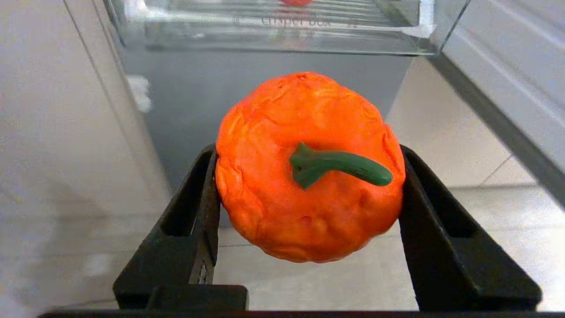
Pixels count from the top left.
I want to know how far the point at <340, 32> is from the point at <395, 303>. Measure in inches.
About 36.7 in.
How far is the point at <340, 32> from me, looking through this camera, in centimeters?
Close to 44.7 cm.
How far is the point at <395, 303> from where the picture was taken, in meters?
0.985 m from the camera.
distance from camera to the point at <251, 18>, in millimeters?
409 mm, roughly.
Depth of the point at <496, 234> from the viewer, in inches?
47.3 in or so.
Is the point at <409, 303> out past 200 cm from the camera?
no
